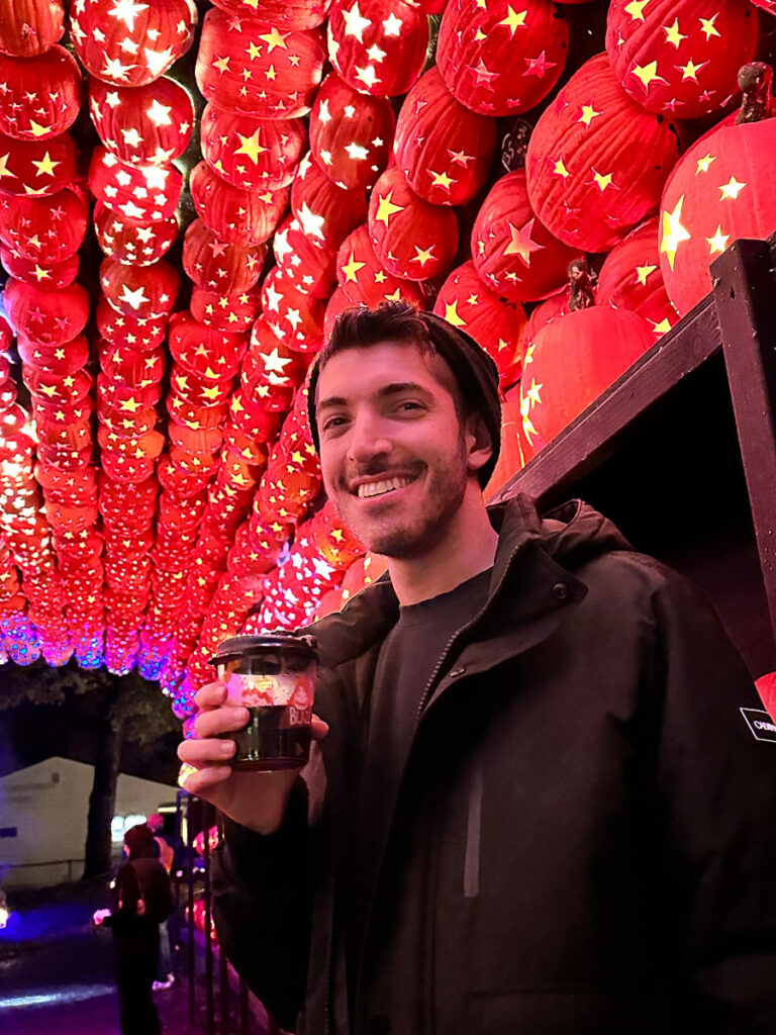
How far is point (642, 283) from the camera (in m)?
2.088
